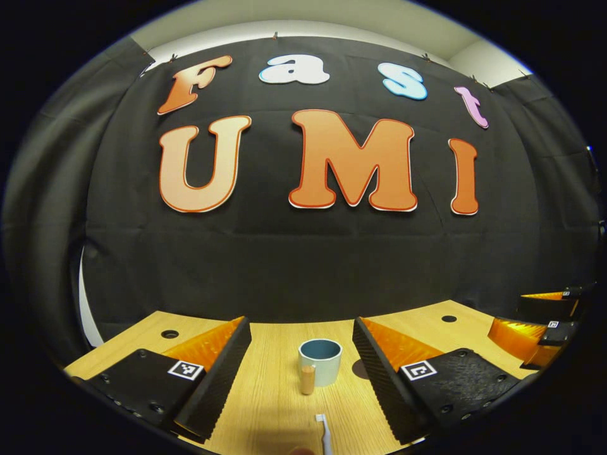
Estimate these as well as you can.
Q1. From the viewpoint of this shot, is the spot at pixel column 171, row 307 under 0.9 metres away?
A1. yes

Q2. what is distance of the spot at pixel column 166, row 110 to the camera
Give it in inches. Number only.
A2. 21.3

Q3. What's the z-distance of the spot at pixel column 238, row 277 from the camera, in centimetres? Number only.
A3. 58.1

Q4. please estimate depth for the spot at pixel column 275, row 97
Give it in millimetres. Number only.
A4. 548

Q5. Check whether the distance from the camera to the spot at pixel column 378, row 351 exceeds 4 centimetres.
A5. yes

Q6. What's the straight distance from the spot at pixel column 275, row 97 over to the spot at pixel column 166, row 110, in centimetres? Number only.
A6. 45.5

